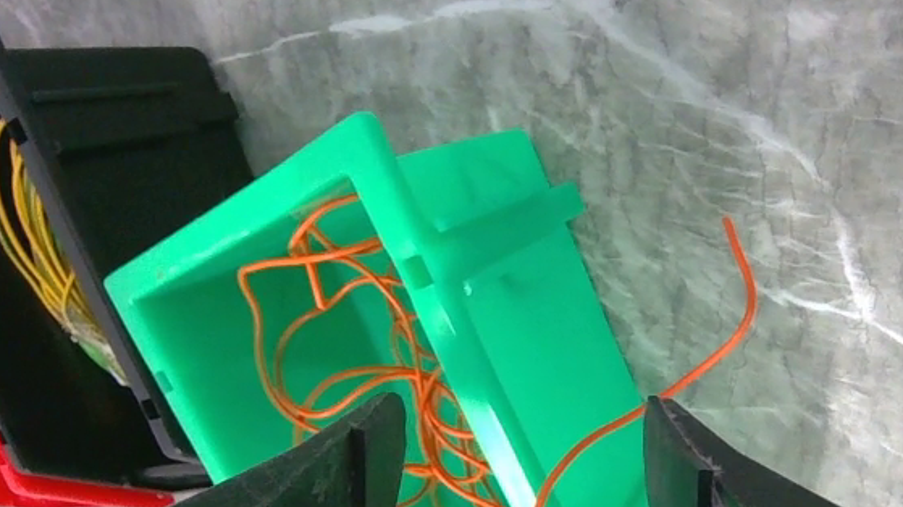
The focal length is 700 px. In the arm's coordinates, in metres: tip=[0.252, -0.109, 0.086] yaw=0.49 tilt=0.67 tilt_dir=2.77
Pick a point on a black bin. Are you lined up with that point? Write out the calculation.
Black bin: at (121, 113)
Going straight down, the gripper lands at: (653, 302)
Error right in the picture ≈ -0.162 m
Error up in the picture ≈ 0.053 m
Picture right, in the arm's axes = (cos(yaw), sin(yaw)) = (cos(0.49), sin(0.49)) = (0.882, 0.471)
Picture up, in the arm's axes = (-sin(yaw), cos(yaw)) = (-0.471, 0.882)
Move = error right * picture right + error up * picture up = -0.162 * (0.882, 0.471) + 0.053 * (-0.471, 0.882) = (-0.168, -0.030) m
Goal = tip + move = (0.252, -0.109) + (-0.168, -0.030) = (0.084, -0.139) m
Length of the move = sqrt((-0.168)^2 + (-0.030)^2) = 0.171 m
Lined up (within 0.02 m)? 0.171 >= 0.02, so no
